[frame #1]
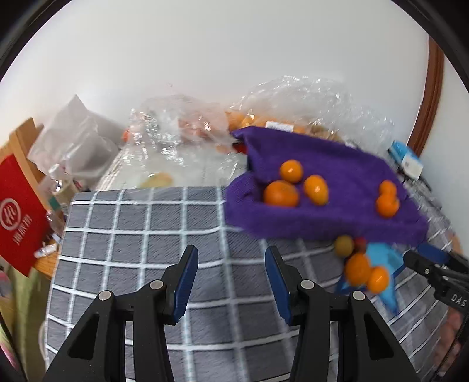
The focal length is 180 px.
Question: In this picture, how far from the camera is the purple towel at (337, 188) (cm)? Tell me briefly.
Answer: Close to 25.7 cm.

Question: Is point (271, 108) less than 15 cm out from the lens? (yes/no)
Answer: No

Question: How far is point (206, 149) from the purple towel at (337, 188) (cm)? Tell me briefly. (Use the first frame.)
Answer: 21.9 cm

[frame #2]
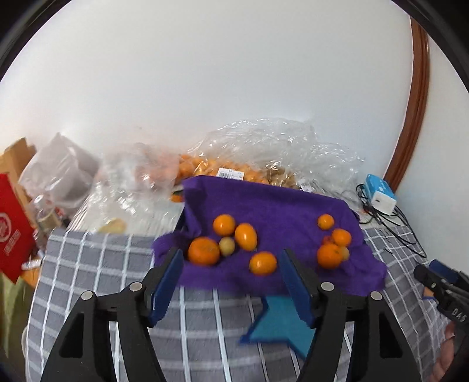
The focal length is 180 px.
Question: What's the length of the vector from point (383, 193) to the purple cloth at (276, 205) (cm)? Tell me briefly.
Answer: About 35.7 cm, straight-line.

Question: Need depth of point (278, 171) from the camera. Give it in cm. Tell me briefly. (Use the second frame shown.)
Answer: The depth is 40.8 cm.

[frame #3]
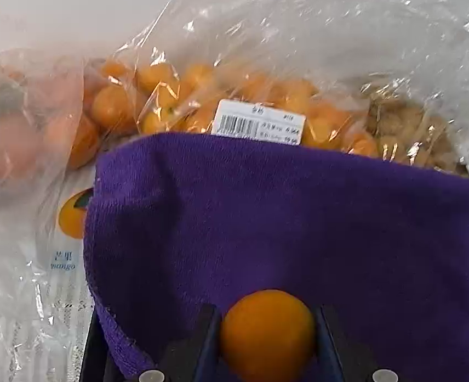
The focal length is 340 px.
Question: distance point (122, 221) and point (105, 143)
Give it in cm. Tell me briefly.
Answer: I'd say 10.3 cm.

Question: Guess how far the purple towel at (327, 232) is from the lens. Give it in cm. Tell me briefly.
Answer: 19.0 cm.

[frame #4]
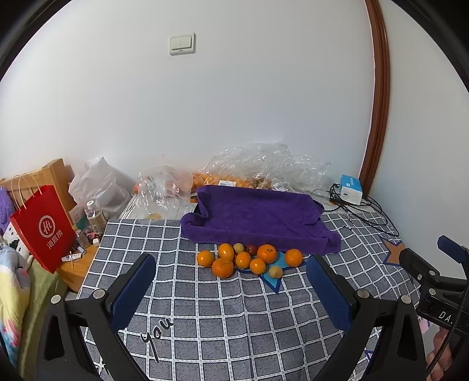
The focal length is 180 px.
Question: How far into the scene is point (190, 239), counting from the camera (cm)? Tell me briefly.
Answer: The camera is 39.8 cm from point (190, 239).

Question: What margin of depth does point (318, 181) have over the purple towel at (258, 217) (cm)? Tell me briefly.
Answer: Close to 13.1 cm.

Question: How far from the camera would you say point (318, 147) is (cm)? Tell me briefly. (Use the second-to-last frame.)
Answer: Looks like 20.6 cm.

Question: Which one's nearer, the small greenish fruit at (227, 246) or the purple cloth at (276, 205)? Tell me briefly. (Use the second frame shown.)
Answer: It looks like the small greenish fruit is nearer.

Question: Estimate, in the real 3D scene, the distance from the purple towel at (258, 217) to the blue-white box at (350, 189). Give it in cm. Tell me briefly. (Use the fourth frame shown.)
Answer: They're about 38.2 cm apart.

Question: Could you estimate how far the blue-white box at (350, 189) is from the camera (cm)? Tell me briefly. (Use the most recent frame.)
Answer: About 55.9 cm from the camera.

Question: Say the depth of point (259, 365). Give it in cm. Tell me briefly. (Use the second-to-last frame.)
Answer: It's 9.4 cm away.

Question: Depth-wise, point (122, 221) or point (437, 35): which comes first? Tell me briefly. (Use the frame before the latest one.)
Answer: Looks like point (122, 221).

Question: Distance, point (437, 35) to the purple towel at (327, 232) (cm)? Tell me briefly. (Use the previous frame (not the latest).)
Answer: Best guess: 20.2 cm.

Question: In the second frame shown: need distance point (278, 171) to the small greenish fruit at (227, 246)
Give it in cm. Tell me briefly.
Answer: About 24.1 cm, straight-line.

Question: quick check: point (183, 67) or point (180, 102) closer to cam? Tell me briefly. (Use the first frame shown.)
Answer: Point (180, 102) is nearer.

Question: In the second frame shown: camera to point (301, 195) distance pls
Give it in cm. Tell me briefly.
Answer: 35.8 cm from the camera.

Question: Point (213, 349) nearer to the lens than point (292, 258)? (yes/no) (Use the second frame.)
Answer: No

